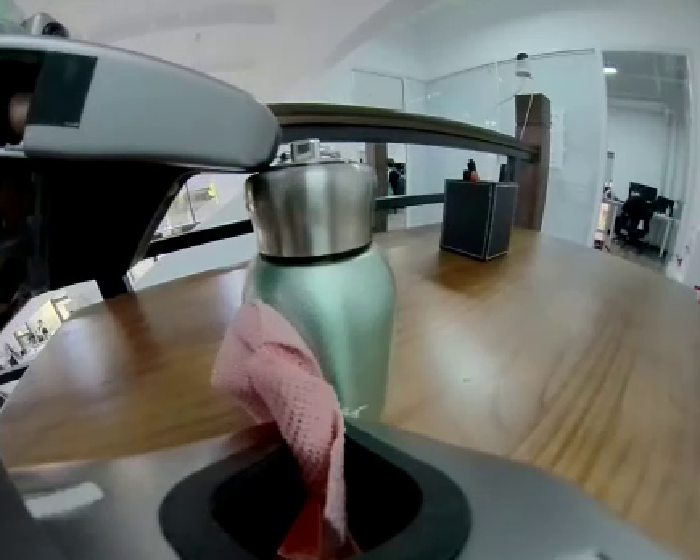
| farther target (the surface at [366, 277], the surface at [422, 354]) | surface at [422, 354] |
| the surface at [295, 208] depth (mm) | 82 |
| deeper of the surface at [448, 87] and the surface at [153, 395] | surface at [448, 87] |
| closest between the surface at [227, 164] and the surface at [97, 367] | surface at [227, 164] |
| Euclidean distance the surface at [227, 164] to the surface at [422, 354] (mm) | 178 |
